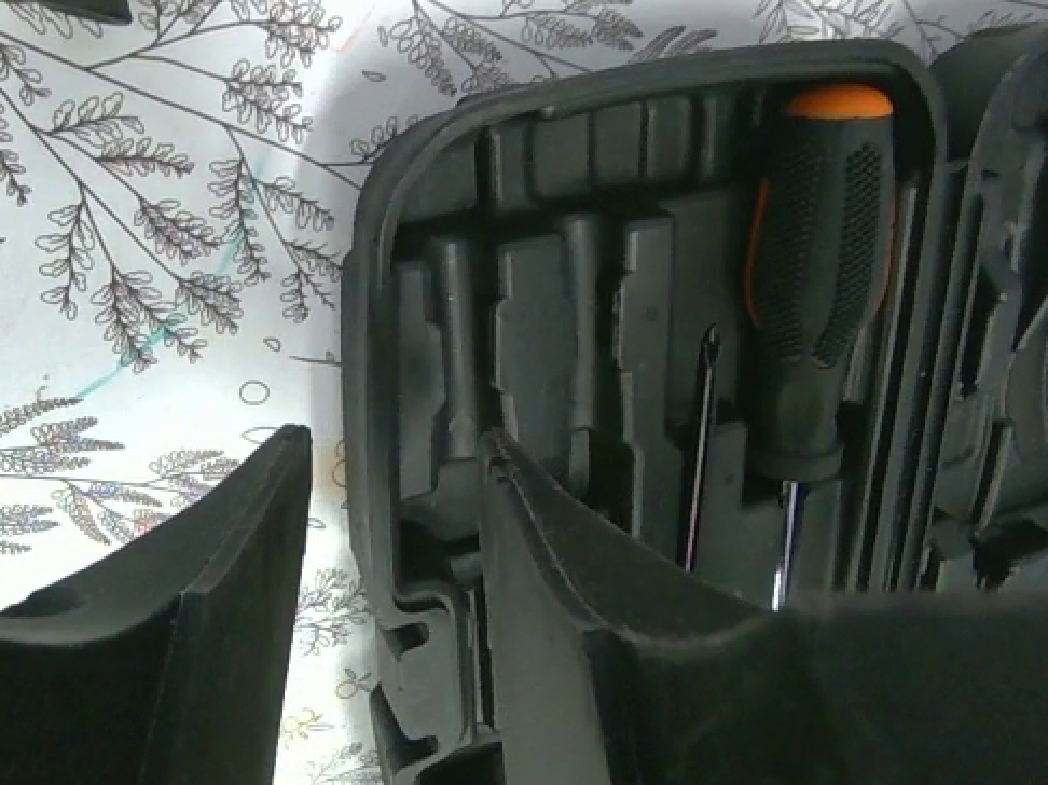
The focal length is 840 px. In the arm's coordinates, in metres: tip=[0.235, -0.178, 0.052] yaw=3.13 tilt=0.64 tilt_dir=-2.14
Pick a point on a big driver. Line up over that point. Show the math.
Big driver: at (816, 285)
Where the gripper would land: (366, 417)
Error right in the image ≈ 0.106 m
Error up in the image ≈ 0.016 m
Image right, in the arm's axes = (cos(yaw), sin(yaw)) = (cos(3.13), sin(3.13)) = (-1.000, 0.012)
Image up, in the arm's axes = (-sin(yaw), cos(yaw)) = (-0.012, -1.000)
Move = error right * image right + error up * image up = 0.106 * (-1.000, 0.012) + 0.016 * (-0.012, -1.000) = (-0.106, -0.015) m
New position = tip + move = (0.235, -0.178) + (-0.106, -0.015) = (0.129, -0.193) m
Length of the move = sqrt((-0.106)^2 + (-0.015)^2) = 0.107 m
Lined up before the move (within 0.02 m)? 0.107 >= 0.02, so no
